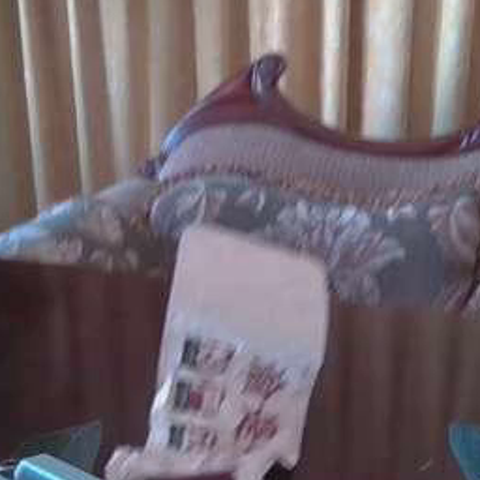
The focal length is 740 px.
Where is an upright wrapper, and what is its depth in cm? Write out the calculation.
Position in the image: (233, 377)
Opposite edges: (160, 353), (308, 401)
Size in the image = √((308 - 160)² + (401 - 353)²) = 156 px
Physical size ≈ 6.8 cm
Depth = focal length × physical size / size in the image = 740 × 6.8 / 156 = 32.3 cm
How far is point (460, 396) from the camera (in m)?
0.376
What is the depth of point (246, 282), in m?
0.319
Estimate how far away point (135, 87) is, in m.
2.421
